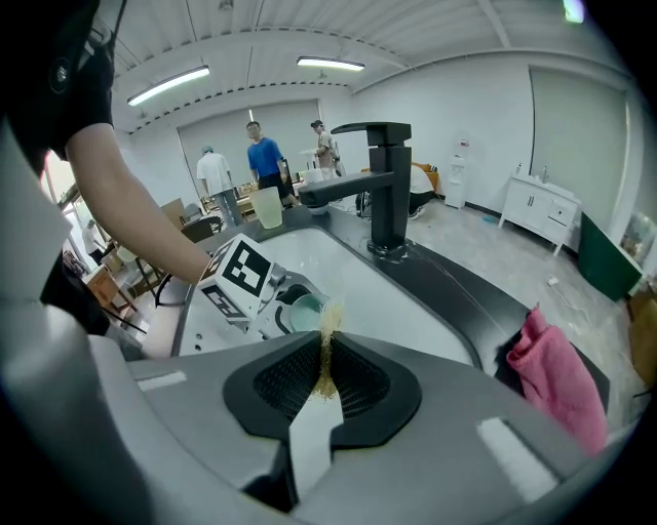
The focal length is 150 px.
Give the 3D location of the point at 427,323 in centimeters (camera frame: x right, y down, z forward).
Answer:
(10.4, 7.2, 14.1)

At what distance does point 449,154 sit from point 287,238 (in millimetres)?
3421

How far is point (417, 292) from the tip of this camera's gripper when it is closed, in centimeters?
13.1

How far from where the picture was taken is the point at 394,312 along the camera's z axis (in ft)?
0.53

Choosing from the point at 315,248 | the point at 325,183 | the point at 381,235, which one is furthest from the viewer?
the point at 315,248

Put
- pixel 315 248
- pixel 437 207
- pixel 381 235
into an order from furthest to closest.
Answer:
pixel 437 207 → pixel 315 248 → pixel 381 235

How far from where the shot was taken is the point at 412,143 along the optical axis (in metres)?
2.64

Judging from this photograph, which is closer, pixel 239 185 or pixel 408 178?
pixel 408 178

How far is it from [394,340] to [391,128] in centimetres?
22.8

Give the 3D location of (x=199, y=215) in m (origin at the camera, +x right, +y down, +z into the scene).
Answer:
(-2.891, -0.895, 2.803)

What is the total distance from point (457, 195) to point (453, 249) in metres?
1.53

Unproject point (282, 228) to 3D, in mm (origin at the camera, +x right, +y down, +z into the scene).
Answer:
(-125, -75, 402)

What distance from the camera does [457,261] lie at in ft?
4.05

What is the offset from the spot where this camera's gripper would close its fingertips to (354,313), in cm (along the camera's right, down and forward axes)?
(3.6, 1.4, 6.7)

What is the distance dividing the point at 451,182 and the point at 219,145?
15.918ft

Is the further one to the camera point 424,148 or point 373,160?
point 424,148

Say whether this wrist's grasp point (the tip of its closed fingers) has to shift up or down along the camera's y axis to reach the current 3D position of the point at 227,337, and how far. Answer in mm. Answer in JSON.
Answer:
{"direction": "down", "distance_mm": 50}

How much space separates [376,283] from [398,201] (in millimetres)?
115

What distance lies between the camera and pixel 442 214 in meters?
2.10

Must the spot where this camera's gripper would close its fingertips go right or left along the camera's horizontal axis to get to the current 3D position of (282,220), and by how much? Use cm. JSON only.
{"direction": "left", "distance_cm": 13.2}

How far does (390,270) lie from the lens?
210 mm

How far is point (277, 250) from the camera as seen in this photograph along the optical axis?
0.33m

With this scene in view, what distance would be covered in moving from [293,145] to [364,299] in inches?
173.87

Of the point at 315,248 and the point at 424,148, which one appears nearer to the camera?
the point at 315,248

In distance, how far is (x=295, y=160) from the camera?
360.3 centimetres

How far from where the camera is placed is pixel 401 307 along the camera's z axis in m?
0.17

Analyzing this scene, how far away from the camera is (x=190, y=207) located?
2747 millimetres
